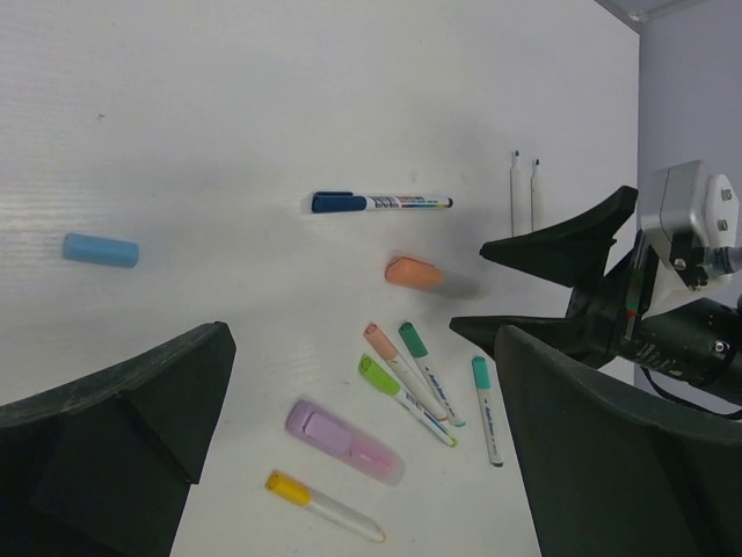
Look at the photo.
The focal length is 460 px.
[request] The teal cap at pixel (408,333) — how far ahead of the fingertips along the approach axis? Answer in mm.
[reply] around 115 mm
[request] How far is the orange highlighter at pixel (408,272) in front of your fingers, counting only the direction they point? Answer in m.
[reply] around 0.141 m
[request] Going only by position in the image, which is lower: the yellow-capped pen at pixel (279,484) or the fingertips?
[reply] the yellow-capped pen at pixel (279,484)
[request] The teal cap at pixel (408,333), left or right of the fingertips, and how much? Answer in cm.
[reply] 2.9 cm to the right
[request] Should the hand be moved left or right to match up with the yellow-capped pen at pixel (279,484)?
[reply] left
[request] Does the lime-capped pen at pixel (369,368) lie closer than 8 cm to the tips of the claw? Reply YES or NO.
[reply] NO
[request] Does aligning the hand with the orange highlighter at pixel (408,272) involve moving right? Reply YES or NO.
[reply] YES
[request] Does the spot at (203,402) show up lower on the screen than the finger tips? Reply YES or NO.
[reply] YES
